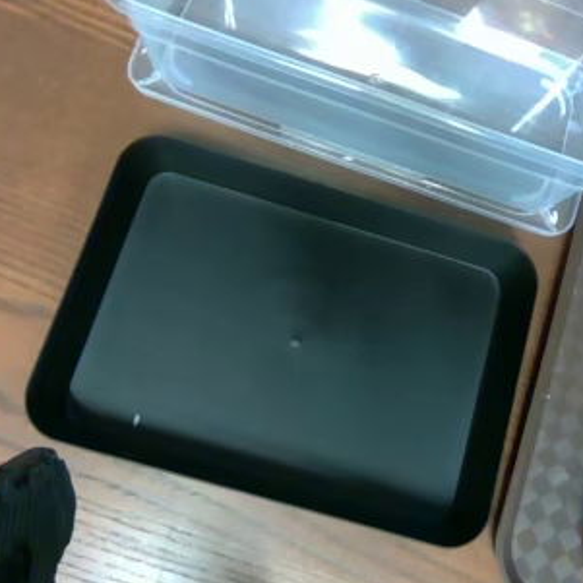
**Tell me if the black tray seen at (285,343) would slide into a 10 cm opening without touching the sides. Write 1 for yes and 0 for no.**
0

